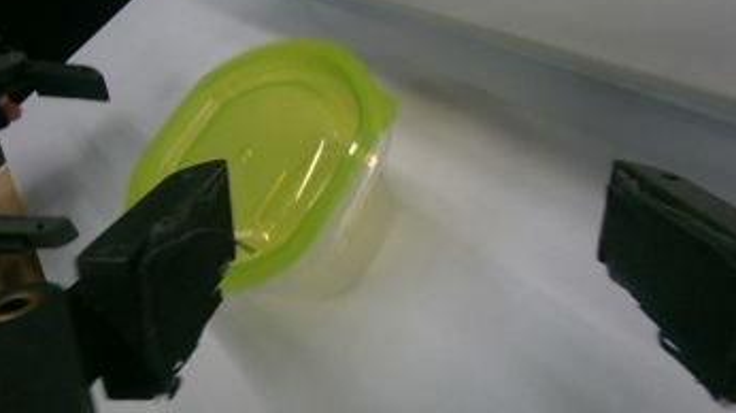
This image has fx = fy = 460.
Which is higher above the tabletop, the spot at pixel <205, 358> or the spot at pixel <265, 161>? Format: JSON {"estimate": "spot at pixel <265, 161>"}
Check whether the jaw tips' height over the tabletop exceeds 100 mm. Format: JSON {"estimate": false}
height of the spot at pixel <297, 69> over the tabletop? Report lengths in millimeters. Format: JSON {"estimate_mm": 57}
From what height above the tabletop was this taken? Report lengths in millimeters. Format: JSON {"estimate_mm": 167}
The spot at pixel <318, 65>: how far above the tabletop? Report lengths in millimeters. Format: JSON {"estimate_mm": 58}
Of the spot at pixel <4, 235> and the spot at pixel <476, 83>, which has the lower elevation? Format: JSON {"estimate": "spot at pixel <476, 83>"}
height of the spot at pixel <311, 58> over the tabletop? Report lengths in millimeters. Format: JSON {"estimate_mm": 59}
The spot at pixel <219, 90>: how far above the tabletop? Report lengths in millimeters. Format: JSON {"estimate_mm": 59}
